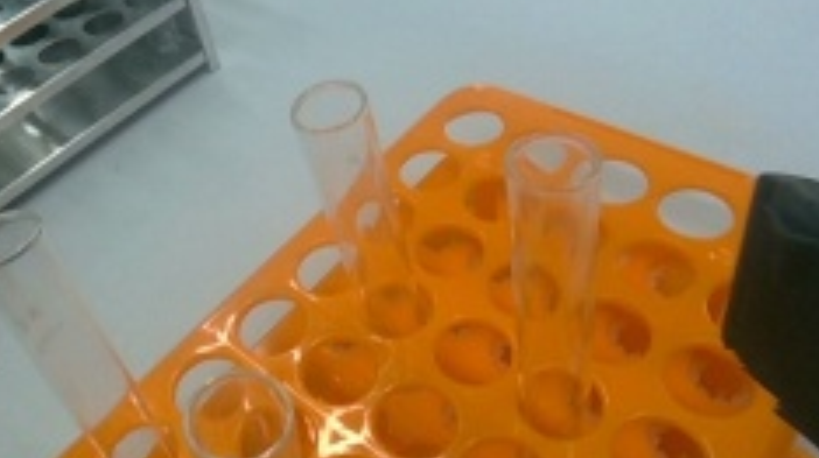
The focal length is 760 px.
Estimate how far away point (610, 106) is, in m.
0.295
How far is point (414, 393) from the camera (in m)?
0.175
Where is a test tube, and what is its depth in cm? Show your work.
Position in the image: (551, 159)
Endpoints: (512, 284), (589, 284)
Size in the image = 589 - 512 = 77 px
Physical size: about 1.3 cm
Depth = focal length * physical size / size in the image = 760 * 1.3 / 77 = 12.8 cm
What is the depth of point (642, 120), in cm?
28.7
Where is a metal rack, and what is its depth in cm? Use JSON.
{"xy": [5, 43], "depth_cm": 28.0}
